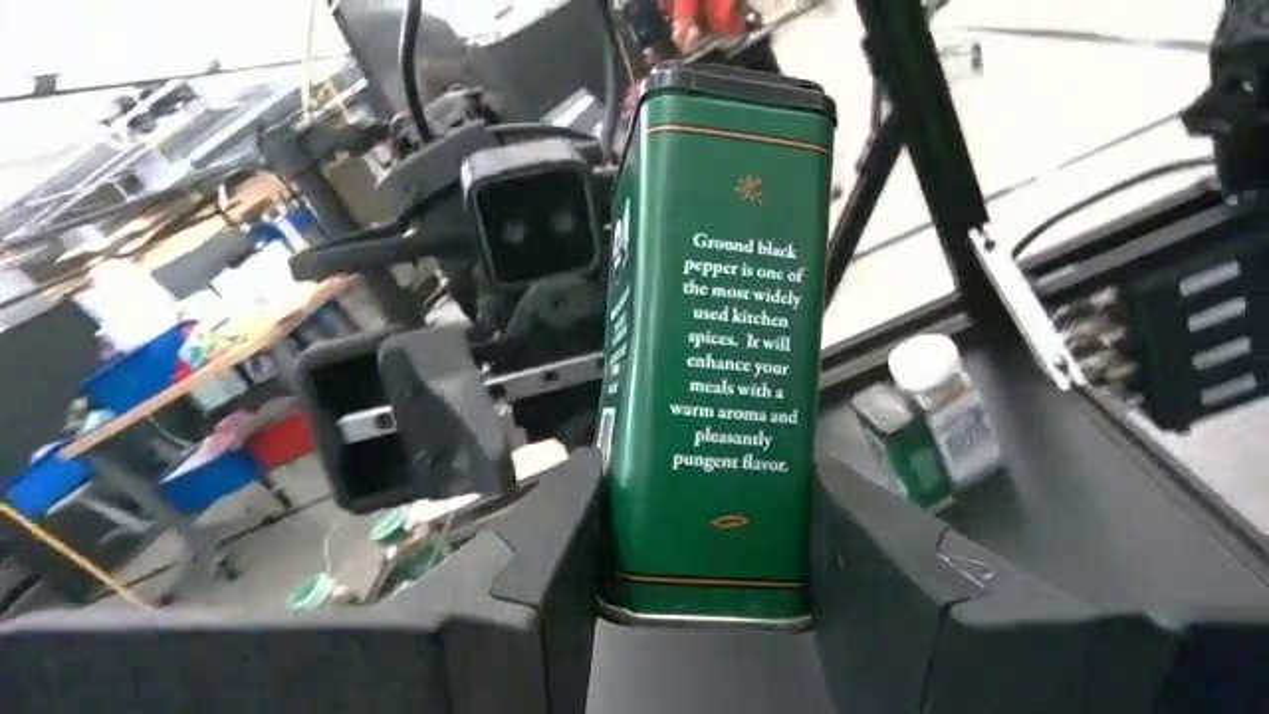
- Would light from a torch held at the lid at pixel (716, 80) have to travel left or right across the picture to reach the white-lidded spice jar?
A: left
B: right
- B
- Suppose the lid and the white-lidded spice jar traded spots. Would the lid then be farther from the camera than the white-lidded spice jar?
A: yes
B: no
- A
- Which side of the white-lidded spice jar would I tap, left or right as seen in the image, to move it closer to the lid?
A: left
B: right
- B
- Which wording, closer to or farther from, turns 'the lid is ___ the lens than the white-lidded spice jar' into an incorrect statement?
A: farther from
B: closer to
- A
